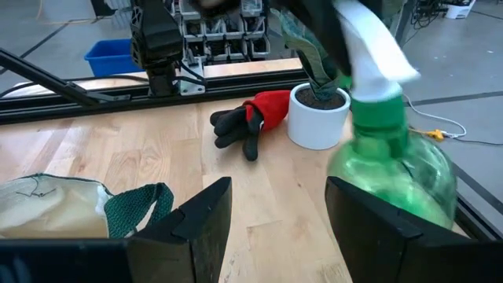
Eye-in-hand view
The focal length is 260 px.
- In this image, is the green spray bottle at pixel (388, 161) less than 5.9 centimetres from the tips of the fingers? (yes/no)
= no
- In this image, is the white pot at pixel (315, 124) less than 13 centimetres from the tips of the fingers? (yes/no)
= no
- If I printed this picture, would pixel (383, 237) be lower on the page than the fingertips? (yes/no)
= yes
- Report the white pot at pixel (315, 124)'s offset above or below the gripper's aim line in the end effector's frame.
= 5.4 centimetres down
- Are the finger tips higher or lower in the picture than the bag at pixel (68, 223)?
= higher
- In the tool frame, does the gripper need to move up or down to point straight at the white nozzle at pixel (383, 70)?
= up
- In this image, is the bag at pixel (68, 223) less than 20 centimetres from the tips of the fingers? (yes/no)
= yes
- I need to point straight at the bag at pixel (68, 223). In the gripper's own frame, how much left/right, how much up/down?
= 13.7 centimetres left, 5.7 centimetres down
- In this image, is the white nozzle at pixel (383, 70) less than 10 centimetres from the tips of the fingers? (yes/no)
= yes
